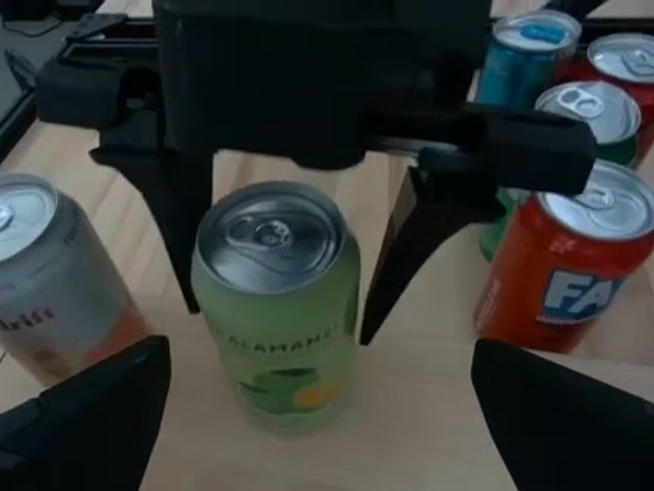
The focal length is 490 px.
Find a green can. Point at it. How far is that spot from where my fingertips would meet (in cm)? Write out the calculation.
Where the fingertips would meet: at (327, 362), depth ≈ 11.0 cm
Green can: at (277, 303), depth ≈ 16.7 cm
Forward = object depth − fingertip depth = 16.7 − 11.0 = 5.7 cm
Right of the fingertips ≈ -1.2 cm
Down from the fingertips ≈ -1.0 cm
Total distance = √(forward² + right² + down²) = √(5.7² + (-1.2)² + (-1.0)²) = 5.9 cm
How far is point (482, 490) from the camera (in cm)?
23.2
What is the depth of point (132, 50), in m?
0.59
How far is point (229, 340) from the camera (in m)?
0.18
